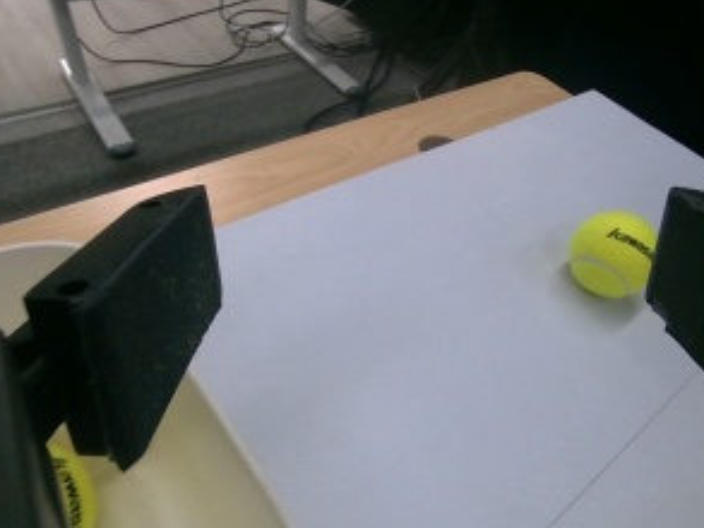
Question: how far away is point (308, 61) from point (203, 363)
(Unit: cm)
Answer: 184.4 centimetres.

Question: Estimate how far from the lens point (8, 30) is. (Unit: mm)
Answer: 1920 millimetres.

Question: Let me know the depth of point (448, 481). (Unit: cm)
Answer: 29.2 centimetres.

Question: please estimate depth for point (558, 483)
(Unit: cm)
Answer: 29.5 centimetres.

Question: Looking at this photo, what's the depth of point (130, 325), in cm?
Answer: 7.4 centimetres.

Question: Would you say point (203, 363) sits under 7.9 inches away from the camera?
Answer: Nope.

